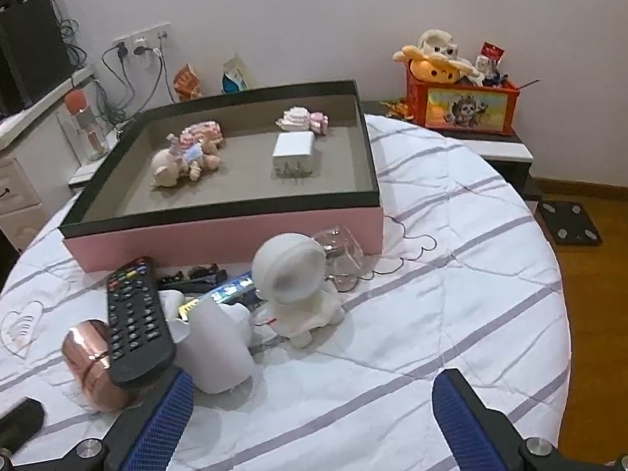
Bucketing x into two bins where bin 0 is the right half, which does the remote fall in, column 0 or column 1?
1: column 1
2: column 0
1: column 1
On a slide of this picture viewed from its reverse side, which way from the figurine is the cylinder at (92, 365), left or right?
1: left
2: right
2: right
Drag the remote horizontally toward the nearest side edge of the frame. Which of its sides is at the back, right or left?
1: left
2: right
2: right
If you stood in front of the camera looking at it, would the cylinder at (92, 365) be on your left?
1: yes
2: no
2: no
